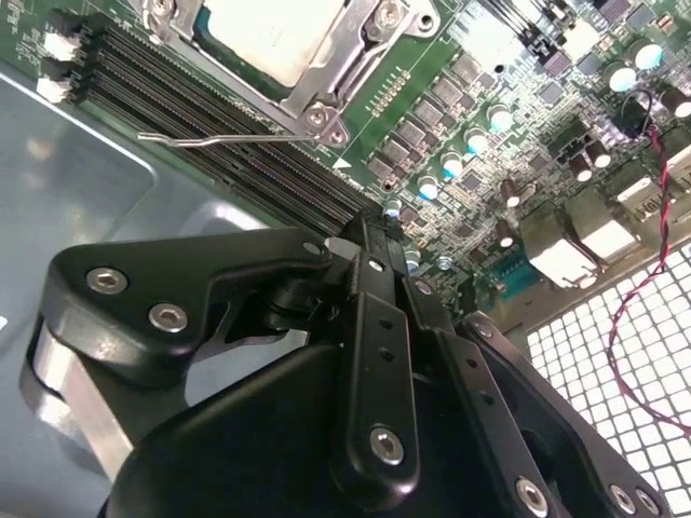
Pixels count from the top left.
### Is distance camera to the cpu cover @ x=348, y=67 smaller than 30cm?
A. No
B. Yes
B

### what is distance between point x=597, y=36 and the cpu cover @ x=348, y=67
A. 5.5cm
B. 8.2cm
B

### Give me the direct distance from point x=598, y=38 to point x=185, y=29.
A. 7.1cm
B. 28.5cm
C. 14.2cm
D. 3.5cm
C

